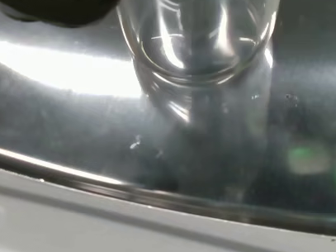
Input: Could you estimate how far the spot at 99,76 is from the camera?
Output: 17.2 centimetres.
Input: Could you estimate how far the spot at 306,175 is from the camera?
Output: 15.0 centimetres.
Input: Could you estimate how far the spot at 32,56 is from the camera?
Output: 17.8 centimetres.
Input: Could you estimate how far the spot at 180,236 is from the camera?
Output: 15.9 centimetres.
